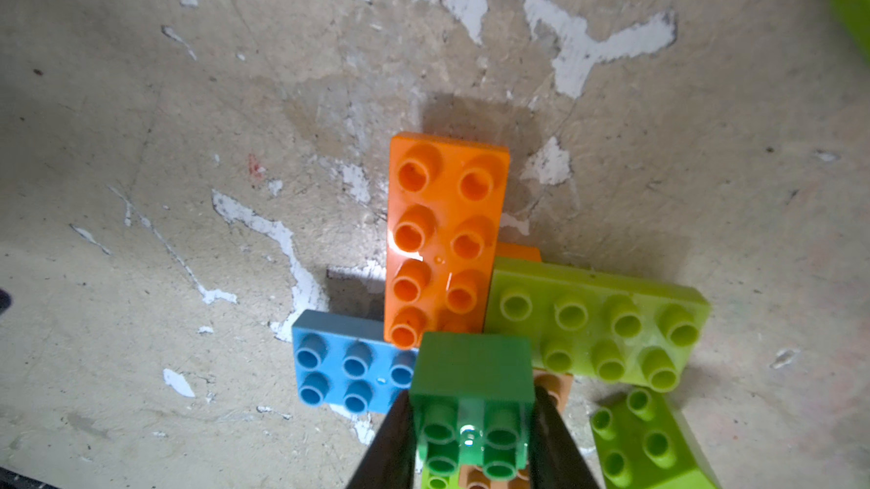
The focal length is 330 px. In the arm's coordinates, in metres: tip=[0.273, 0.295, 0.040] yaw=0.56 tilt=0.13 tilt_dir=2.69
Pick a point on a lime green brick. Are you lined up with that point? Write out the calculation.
Lime green brick: pixel (611, 328)
Where the gripper would land: (469, 407)
Gap right in the image ≈ 0.040 m
Gap up in the image ≈ 0.021 m
Image right, in the arm's axes = (cos(yaw), sin(yaw)) = (cos(0.56), sin(0.56)) = (0.847, 0.531)
Image up, in the arm's axes = (-sin(yaw), cos(yaw)) = (-0.531, 0.847)
Move = gap right · image right + gap up · image up = 0.040 · (0.847, 0.531) + 0.021 · (-0.531, 0.847) = (0.023, 0.039) m
Goal = tip + move = (0.273, 0.295) + (0.023, 0.039) = (0.296, 0.334) m
Distance to move = √(0.023² + 0.039²) = 0.045 m
Lined up (within 0.02 m)? 0.045 ≥ 0.02, so no
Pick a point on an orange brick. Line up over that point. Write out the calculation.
Orange brick: pixel (447, 175)
Where the gripper would land: (469, 407)
Gap right in the image ≈ -0.007 m
Gap up in the image ≈ 0.061 m
Image right, in the arm's axes = (cos(yaw), sin(yaw)) = (cos(0.56), sin(0.56)) = (0.847, 0.531)
Image up, in the arm's axes = (-sin(yaw), cos(yaw)) = (-0.531, 0.847)
Move = gap right · image right + gap up · image up = -0.007 · (0.847, 0.531) + 0.061 · (-0.531, 0.847) = (-0.038, 0.048) m
Goal = tip + move = (0.273, 0.295) + (-0.038, 0.048) = (0.235, 0.343) m
Distance to move = √((-0.038)² + 0.048²) = 0.061 m
Lined up to begin with (within 0.02 m)? 0.061 ≥ 0.02, so no
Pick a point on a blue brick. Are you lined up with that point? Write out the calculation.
Blue brick: pixel (353, 371)
Where the gripper would land: (469, 407)
Gap right in the image ≈ -0.041 m
Gap up in the image ≈ -0.003 m
Image right, in the arm's axes = (cos(yaw), sin(yaw)) = (cos(0.56), sin(0.56)) = (0.847, 0.531)
Image up, in the arm's axes = (-sin(yaw), cos(yaw)) = (-0.531, 0.847)
Move = gap right · image right + gap up · image up = -0.041 · (0.847, 0.531) + (-0.003) · (-0.531, 0.847) = (-0.033, -0.024) m
Goal = tip + move = (0.273, 0.295) + (-0.033, -0.024) = (0.240, 0.271) m
Distance to move = √((-0.033)² + (-0.024)²) = 0.041 m
Lined up (within 0.02 m)? 0.041 ≥ 0.02, so no
